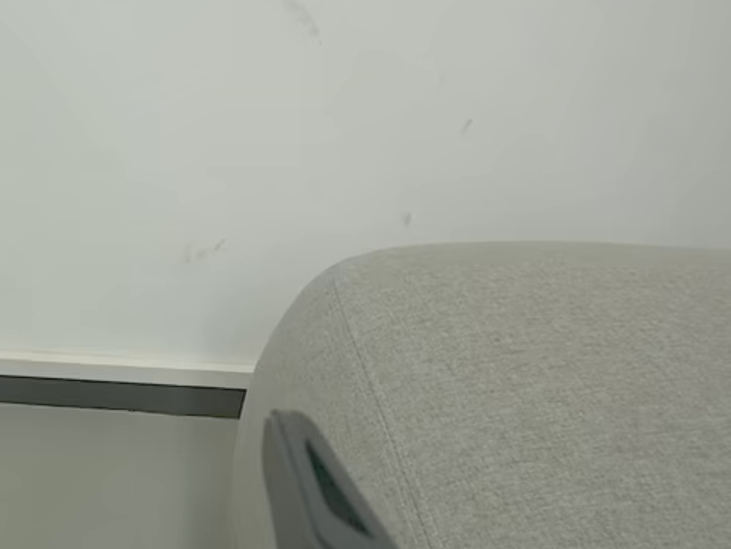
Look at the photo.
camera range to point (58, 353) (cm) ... 77.4
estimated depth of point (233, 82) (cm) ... 68.4
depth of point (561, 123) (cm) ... 76.6
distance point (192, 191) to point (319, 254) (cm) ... 14.5
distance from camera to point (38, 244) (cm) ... 71.1
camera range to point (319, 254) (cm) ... 77.8
